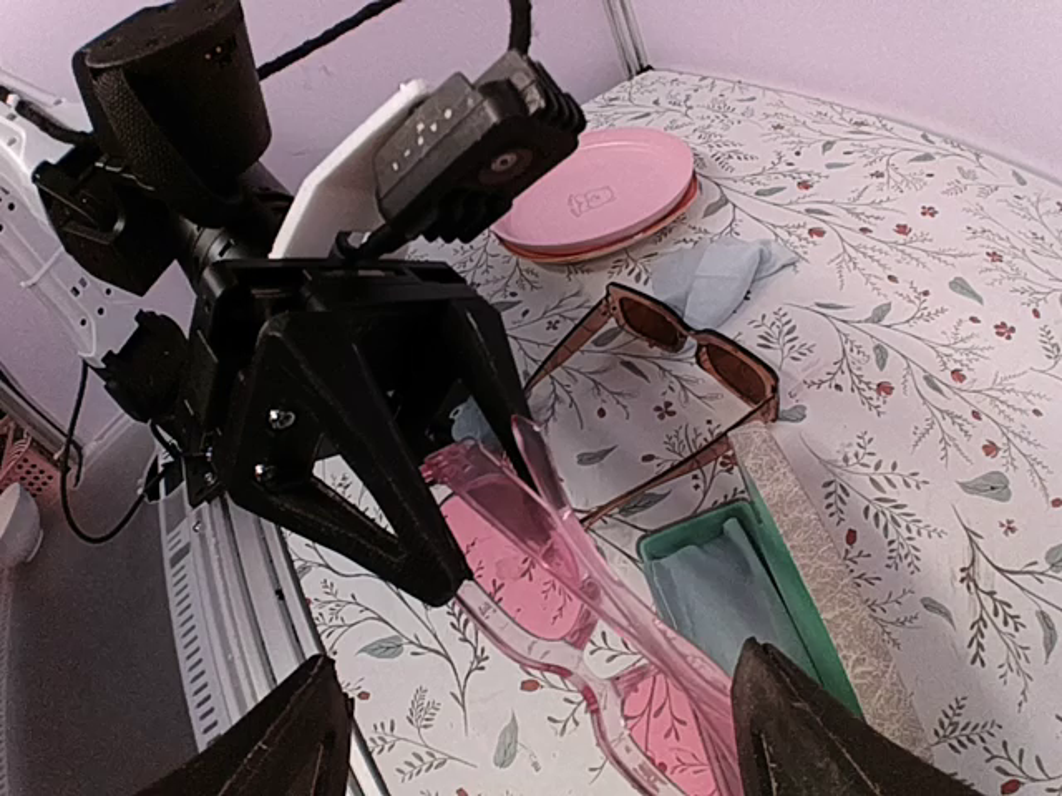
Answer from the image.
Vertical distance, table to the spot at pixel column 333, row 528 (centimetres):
17.7
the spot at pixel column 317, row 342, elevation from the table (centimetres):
21.4
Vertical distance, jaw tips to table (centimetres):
18.4
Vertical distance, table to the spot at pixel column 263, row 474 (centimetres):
19.1
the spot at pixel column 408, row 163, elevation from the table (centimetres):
23.6
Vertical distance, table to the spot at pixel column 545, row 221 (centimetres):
1.8
